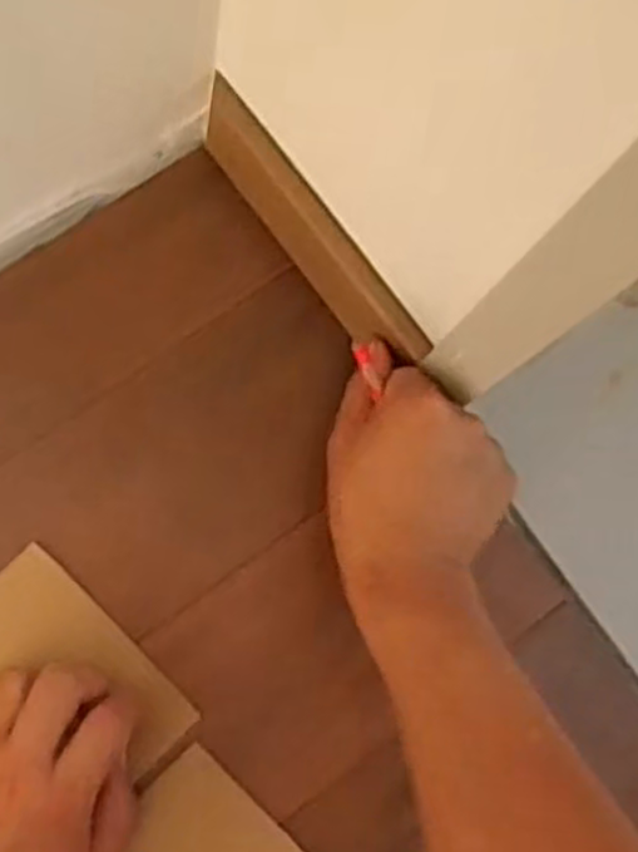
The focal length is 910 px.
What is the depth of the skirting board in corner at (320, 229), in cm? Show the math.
Opposite edges: (212, 87), (423, 360)
Actual span ≈ 18.9 cm
Span in pixels = √((423 - 212)² + (360 - 87)²) = 345 px
Depth = focal length × actual span / span in pixels = 910 × 18.9 / 345 = 49.9 cm
